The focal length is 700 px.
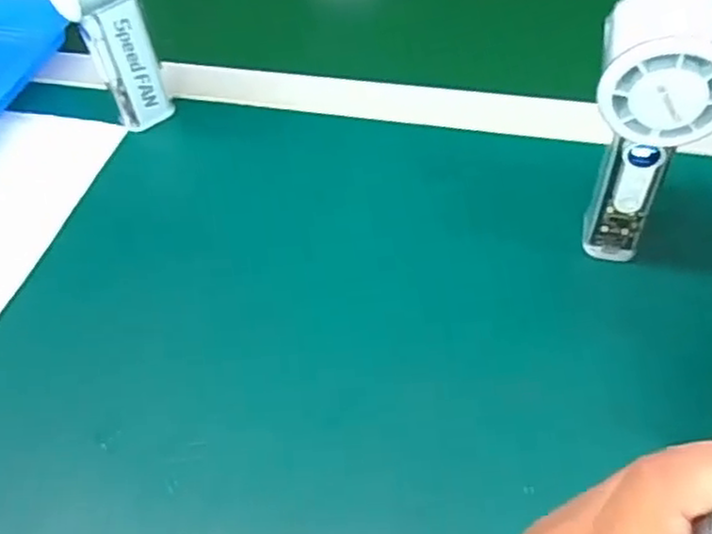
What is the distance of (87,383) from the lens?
393mm

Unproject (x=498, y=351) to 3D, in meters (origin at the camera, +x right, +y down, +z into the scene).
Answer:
(0.083, 0.049, 0.415)

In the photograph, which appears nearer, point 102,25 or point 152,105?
point 102,25

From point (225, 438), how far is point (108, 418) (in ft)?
0.213

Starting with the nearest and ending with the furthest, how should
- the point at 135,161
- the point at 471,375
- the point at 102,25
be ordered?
the point at 471,375 → the point at 102,25 → the point at 135,161

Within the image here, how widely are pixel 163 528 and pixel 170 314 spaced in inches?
5.01

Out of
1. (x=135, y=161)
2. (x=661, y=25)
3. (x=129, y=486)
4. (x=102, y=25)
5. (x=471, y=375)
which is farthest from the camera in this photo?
(x=135, y=161)

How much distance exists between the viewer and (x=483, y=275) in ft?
1.431

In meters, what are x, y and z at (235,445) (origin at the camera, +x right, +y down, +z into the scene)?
(-0.067, 0.099, 0.392)

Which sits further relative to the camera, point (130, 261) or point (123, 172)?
point (123, 172)

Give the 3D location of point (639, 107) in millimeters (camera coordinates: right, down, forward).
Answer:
(128, -73, 320)

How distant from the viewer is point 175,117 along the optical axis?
1.738 feet

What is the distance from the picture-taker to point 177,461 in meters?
0.380

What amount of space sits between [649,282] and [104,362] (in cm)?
32.0

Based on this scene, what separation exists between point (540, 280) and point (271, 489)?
0.198m

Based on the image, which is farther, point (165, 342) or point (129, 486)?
point (165, 342)

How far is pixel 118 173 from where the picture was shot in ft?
1.629

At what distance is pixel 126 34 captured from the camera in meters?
0.470

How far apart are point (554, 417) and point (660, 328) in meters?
0.081

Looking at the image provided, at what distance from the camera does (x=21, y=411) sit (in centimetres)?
37.9

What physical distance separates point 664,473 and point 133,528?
0.896 ft

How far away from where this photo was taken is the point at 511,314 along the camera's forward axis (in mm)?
424

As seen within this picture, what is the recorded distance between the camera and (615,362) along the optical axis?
1.322ft
